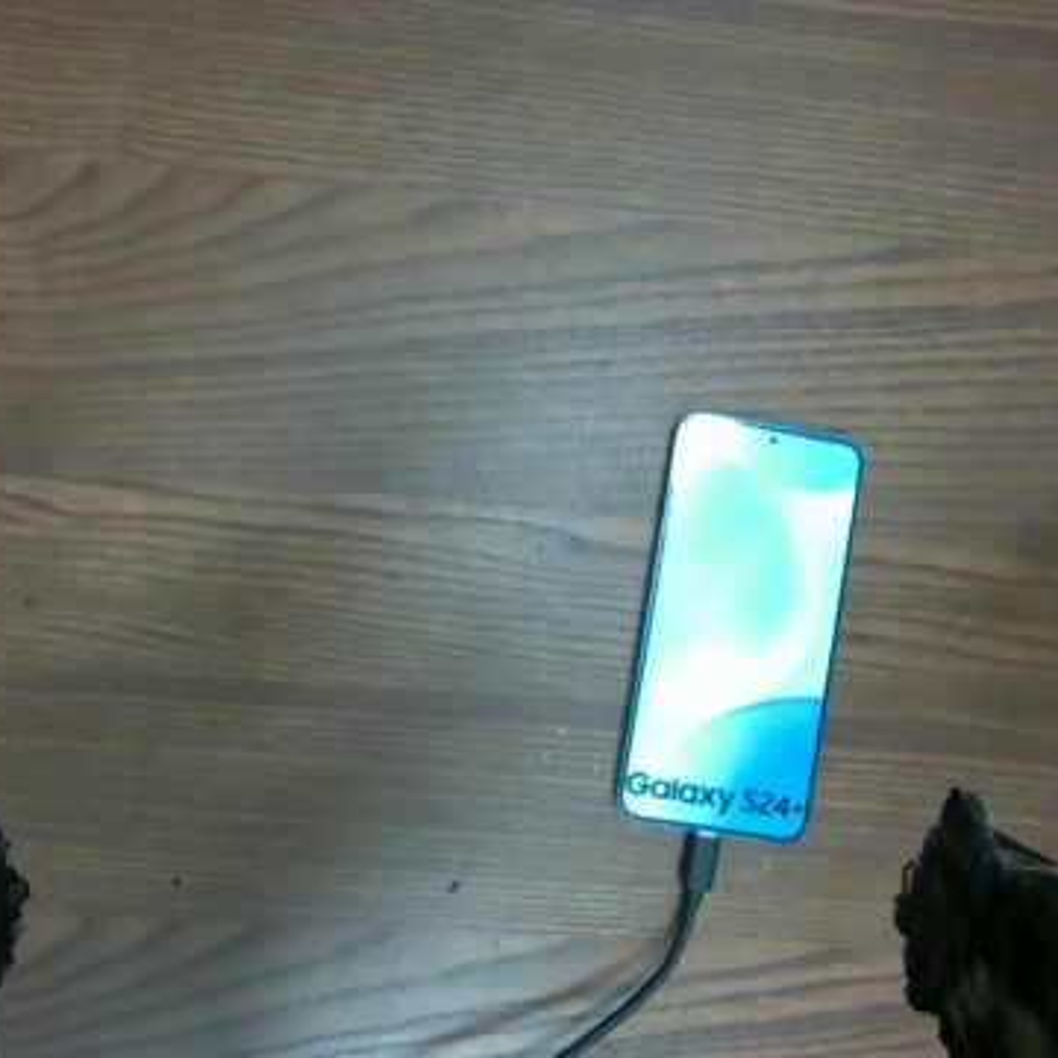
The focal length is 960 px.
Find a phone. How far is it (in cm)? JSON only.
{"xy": [727, 709], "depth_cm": 36.8}
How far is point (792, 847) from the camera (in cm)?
37.7
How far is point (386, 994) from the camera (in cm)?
36.3
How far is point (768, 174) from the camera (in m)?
0.382
